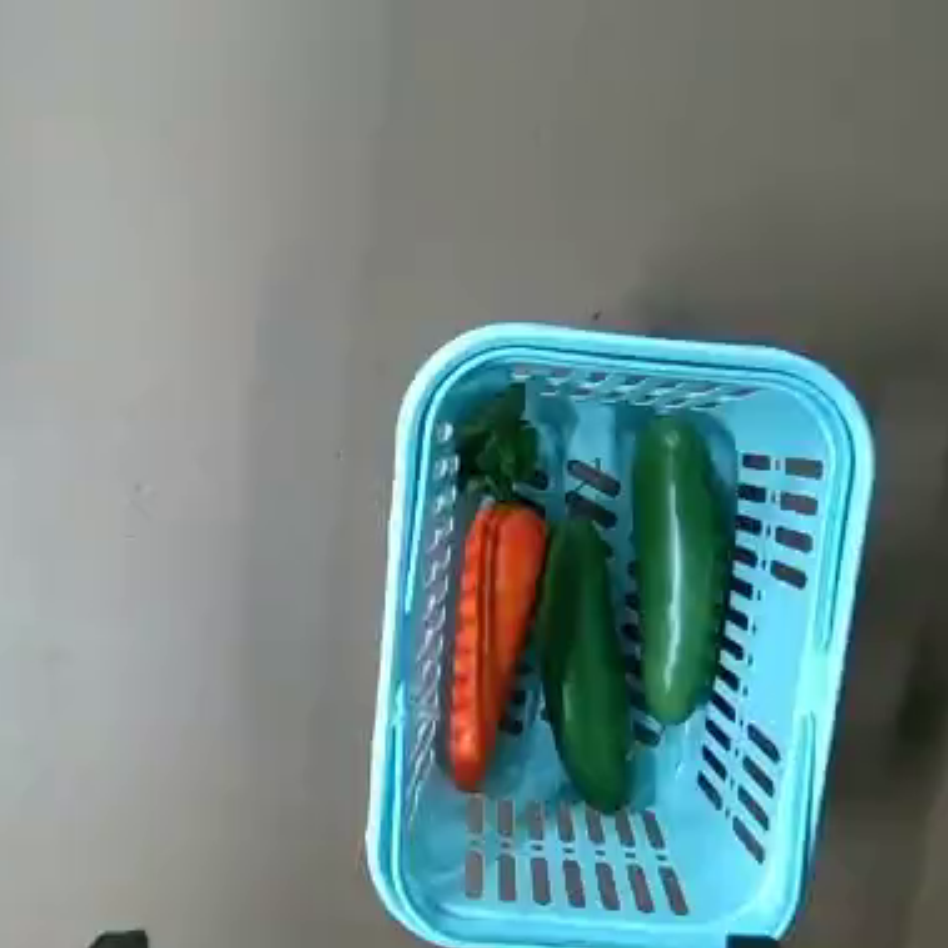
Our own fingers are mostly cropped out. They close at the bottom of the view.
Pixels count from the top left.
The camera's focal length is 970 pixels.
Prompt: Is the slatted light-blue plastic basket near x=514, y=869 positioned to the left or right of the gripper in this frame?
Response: The answer is right.

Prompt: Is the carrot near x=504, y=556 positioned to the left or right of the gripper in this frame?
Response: The answer is right.

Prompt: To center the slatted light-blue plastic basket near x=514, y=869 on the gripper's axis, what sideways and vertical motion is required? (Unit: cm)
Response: The gripper should go 1.5 cm to the right and 11.6 cm down.

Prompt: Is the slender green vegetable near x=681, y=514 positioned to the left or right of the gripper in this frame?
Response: The answer is right.

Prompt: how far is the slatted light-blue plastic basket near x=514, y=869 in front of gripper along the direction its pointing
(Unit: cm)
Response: Something like 31.9 cm.

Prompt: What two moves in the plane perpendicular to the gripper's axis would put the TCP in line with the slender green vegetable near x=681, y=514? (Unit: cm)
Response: Aligning the claw with the slender green vegetable near x=681, y=514 in the end effector's frame takes 10.5 cm to the right and 6.0 cm up.

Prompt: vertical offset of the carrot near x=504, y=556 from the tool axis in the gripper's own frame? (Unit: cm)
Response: The up/down offset of the carrot near x=504, y=556 from the tool axis, in the tool frame, is 3.8 cm up.

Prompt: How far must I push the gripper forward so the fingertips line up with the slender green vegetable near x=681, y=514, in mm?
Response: I'd say 372 mm.

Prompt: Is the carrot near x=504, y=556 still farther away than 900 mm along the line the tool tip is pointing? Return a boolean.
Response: False

